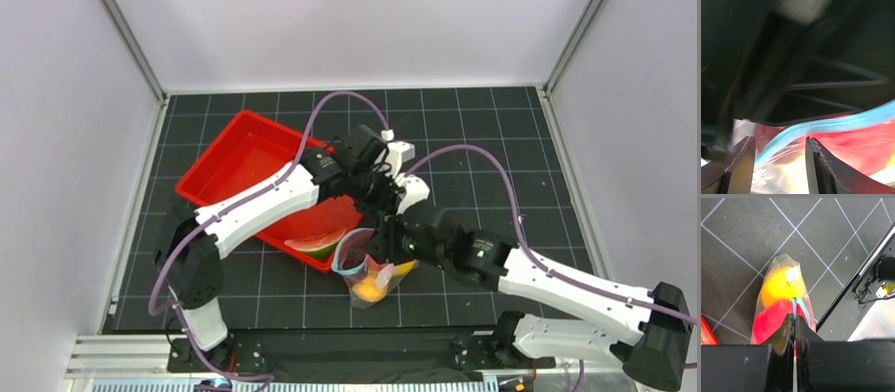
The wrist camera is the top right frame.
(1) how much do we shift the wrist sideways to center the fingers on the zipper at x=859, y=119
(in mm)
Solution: Probably 41 mm right.
